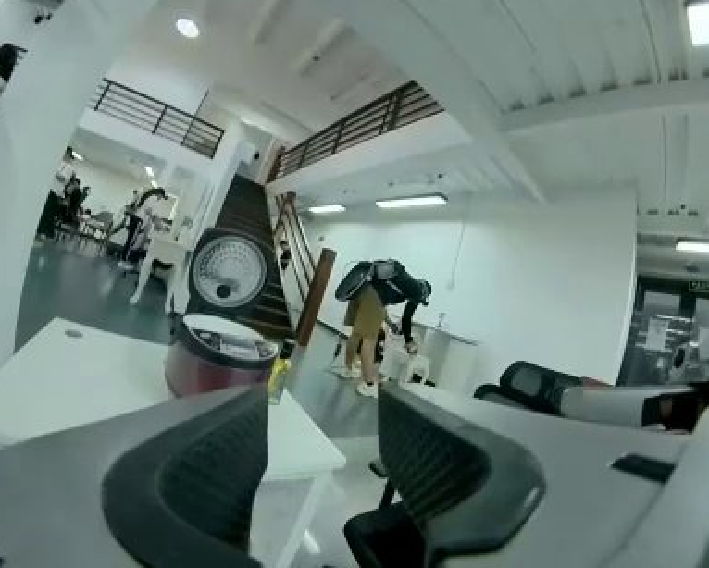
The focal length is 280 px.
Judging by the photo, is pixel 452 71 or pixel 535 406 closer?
pixel 535 406

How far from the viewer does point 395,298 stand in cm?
250.8

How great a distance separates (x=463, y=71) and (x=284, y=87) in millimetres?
5384

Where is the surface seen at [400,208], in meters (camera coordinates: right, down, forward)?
(0.753, -1.204, 4.339)

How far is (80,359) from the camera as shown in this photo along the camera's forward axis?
0.525m

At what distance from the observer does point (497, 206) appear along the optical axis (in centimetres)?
321.0

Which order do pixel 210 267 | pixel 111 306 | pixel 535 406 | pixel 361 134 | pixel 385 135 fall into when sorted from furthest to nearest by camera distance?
pixel 361 134, pixel 385 135, pixel 111 306, pixel 535 406, pixel 210 267

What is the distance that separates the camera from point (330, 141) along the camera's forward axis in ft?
14.856

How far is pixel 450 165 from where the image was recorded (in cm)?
297.2

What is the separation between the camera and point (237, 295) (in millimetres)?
856

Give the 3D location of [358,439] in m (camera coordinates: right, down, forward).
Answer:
(0.038, 1.007, 1.711)

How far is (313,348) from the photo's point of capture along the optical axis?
137.43 inches

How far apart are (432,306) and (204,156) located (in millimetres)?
5396

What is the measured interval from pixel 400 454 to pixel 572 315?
3.082m

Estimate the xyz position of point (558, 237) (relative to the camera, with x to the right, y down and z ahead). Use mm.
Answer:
(2159, -439, 2616)

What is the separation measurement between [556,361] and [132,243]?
5528mm

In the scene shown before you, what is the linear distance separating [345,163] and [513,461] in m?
4.051

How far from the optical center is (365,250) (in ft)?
15.239

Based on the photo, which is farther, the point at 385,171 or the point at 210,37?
the point at 210,37

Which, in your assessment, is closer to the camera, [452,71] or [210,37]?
[452,71]

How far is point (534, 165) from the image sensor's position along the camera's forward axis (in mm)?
2380

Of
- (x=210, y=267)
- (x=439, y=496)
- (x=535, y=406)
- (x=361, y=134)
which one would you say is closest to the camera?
(x=439, y=496)

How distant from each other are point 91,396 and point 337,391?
7.033 feet
